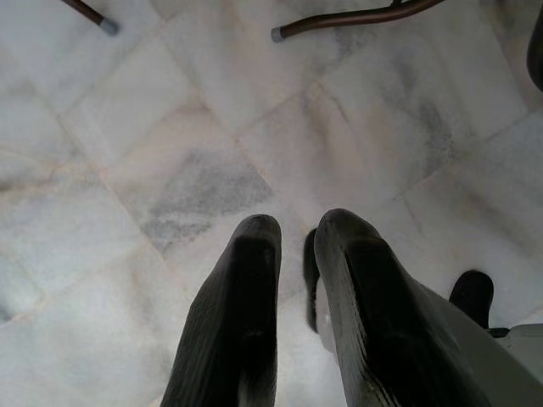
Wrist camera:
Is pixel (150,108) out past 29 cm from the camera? yep
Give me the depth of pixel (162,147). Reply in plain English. It's roughly 68.8 cm from the lens.
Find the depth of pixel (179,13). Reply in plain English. Pixel (179,13) sits about 70.3 cm away.
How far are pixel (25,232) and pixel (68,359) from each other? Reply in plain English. Roughly 26.6 cm in a straight line.
